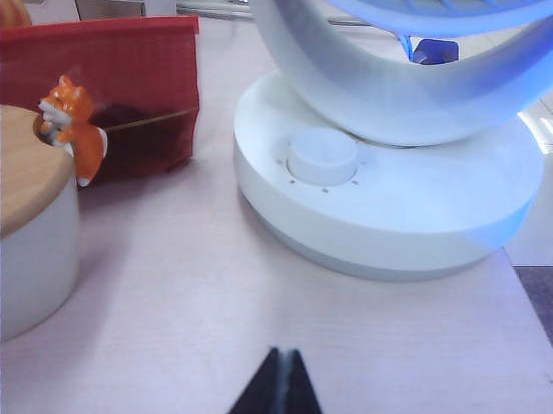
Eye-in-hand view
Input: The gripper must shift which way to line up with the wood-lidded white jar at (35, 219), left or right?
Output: Left, no doubt.
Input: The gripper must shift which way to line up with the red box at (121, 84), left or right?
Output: Left, no doubt.
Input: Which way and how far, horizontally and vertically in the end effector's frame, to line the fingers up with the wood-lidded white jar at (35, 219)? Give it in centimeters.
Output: You'd move 10.9 centimeters to the left and 2.5 centimeters down.
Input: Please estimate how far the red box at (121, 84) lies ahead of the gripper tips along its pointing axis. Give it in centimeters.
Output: Looks like 20.5 centimeters.
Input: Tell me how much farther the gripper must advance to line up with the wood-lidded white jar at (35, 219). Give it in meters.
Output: Roughly 0.085 meters ahead of the tips.
